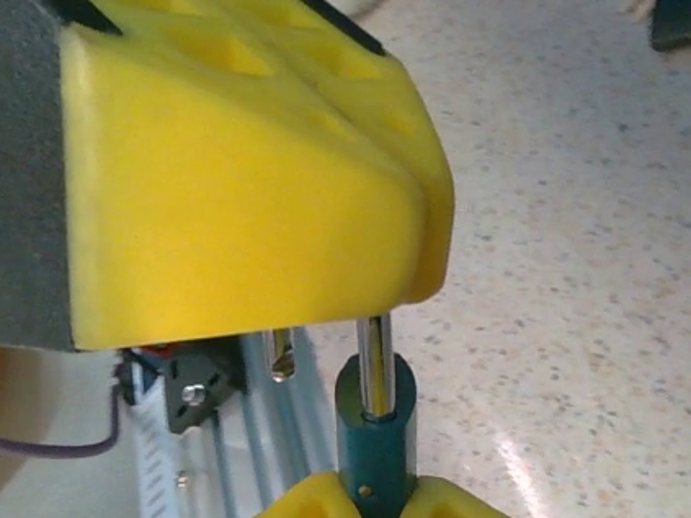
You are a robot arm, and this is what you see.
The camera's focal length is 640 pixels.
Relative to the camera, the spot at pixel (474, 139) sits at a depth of 32.6 centimeters.
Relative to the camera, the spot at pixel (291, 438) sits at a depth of 34.1 centimeters.
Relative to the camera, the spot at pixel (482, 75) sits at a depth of 33.8 centimeters.
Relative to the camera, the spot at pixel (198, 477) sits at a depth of 38.5 centimeters.
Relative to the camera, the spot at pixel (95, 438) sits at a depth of 50.2 centimeters.
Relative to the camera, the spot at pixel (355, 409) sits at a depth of 8.5 centimeters.
